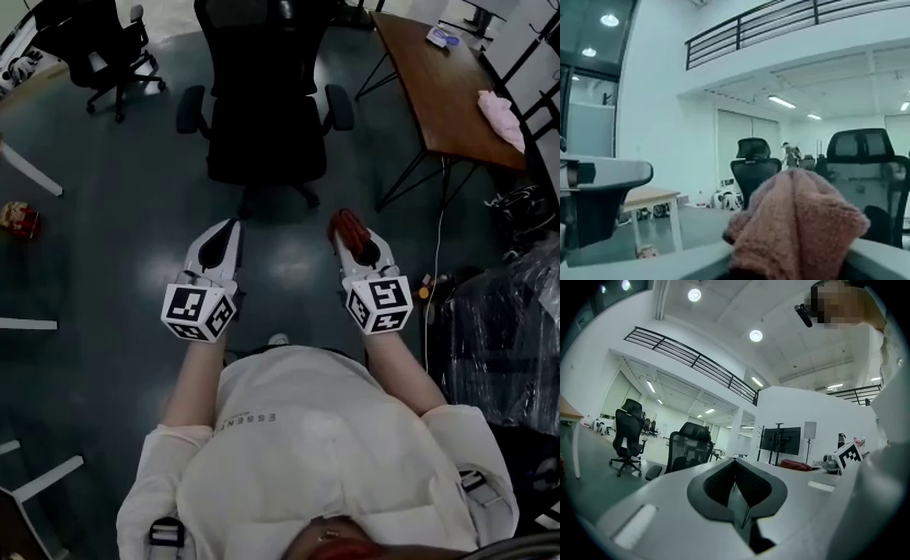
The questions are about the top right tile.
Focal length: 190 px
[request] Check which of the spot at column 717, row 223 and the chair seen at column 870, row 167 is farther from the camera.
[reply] the spot at column 717, row 223
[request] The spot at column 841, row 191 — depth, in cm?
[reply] 88.5 cm
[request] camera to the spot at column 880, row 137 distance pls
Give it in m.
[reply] 0.761 m
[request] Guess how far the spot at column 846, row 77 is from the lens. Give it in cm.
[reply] 321.3 cm
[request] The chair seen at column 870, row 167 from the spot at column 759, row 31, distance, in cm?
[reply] 315.8 cm
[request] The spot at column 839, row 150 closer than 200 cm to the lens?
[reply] yes
